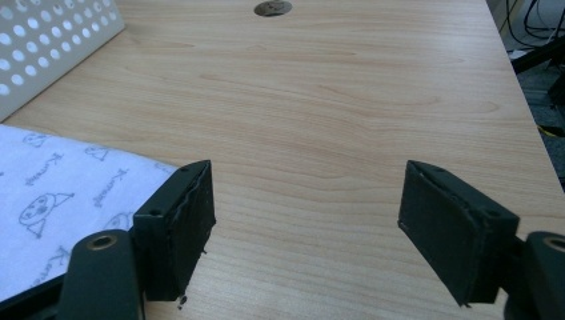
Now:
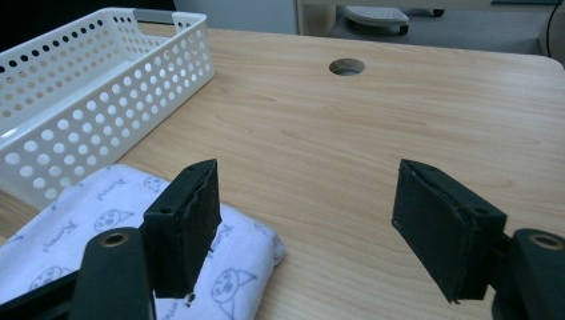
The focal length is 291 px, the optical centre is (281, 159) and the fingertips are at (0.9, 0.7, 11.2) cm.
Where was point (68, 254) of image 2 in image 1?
out of view
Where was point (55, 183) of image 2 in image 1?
out of view
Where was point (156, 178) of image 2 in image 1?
[42, 134]
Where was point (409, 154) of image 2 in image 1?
[337, 82]
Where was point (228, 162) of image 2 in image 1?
[137, 111]
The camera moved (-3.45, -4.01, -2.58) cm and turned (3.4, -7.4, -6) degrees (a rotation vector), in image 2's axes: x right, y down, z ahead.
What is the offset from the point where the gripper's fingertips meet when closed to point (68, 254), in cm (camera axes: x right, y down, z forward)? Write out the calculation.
Match in image 1: out of view, so can't triangulate
Depth ≈ 20.8 cm
Right of the camera ≈ -15.4 cm
Down from the camera ≈ 6.8 cm
From the fingertips = (right, down, depth) − fingertips = (-15.4, 6.8, 20.8) − (0.9, 0.7, 11.2) = (-16.3, 6.1, 9.6) cm
Between the fingers? no
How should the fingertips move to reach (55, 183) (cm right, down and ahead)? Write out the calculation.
Match in image 1: out of view, so can't triangulate
Depth ≈ 26.0 cm
Right of the camera ≈ -20.5 cm
Down from the camera ≈ 2.1 cm
From the fingertips = (right, down, depth) − fingertips = (-20.5, 2.1, 26.0) − (0.9, 0.7, 11.2) = (-21.4, 1.4, 14.8) cm
Between the fingers? no
